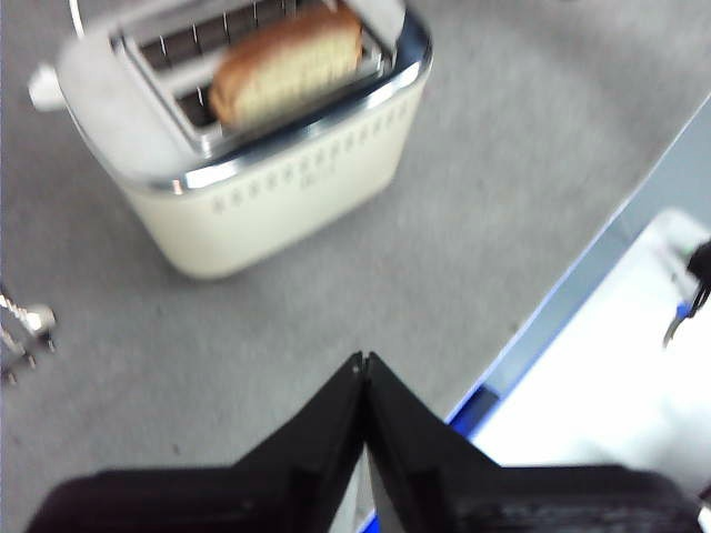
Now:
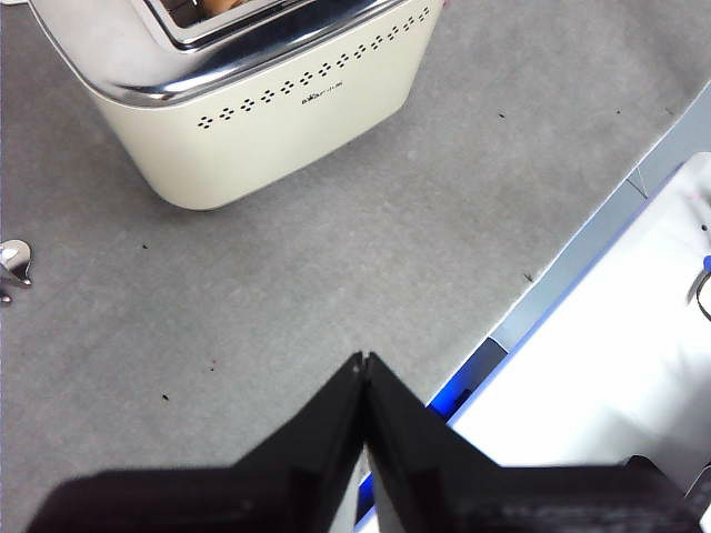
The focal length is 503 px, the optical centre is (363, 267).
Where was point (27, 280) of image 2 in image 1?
[51, 345]
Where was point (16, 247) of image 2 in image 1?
[42, 317]
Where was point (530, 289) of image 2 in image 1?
[515, 338]
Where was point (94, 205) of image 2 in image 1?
[115, 276]
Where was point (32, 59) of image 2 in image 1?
[62, 148]
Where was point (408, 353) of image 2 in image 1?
hidden
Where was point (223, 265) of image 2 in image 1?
[231, 327]
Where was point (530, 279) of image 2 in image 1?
[515, 329]
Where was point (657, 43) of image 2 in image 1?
[618, 116]
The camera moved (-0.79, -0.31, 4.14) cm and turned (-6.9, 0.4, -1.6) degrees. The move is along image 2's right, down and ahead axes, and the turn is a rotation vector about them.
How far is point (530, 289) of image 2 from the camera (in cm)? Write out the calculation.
Same point in image 1: (515, 338)
Lens distortion: small
With the camera's turn undone = (515, 338) rotated by (6.9, -0.4, 1.6) degrees = (508, 281)
Parallax in x = 508 - 530 = -22 px
Pixels from centre = 508 - 363 = 145 px
Depth = (focal length * move right - pixels from centre * move ahead) / parallax = (503 * (-0.79) - 145 * 4.14) / (-22) = (-397.37 - 600.3) / (-22) = -997.67 / (-22) = 45.3 cm
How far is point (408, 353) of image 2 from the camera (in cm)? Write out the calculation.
Same point in image 1: hidden, so can't triangulate
Estimated depth: about 42.3 cm
